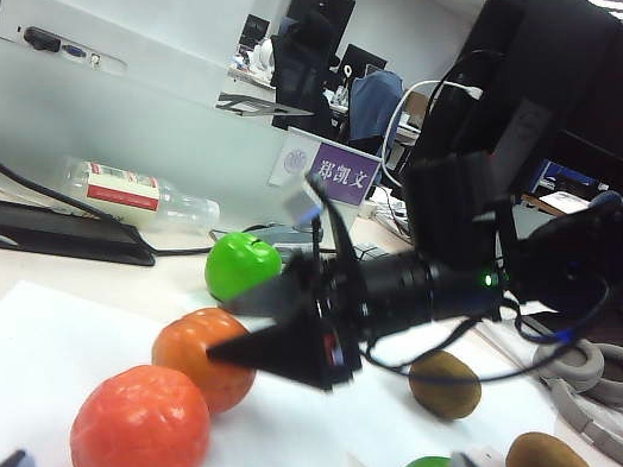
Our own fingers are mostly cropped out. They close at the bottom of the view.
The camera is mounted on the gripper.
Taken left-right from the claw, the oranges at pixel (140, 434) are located 7.2 cm left.
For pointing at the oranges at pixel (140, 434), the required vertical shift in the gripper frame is down.
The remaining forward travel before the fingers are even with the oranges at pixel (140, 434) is 13.6 cm.
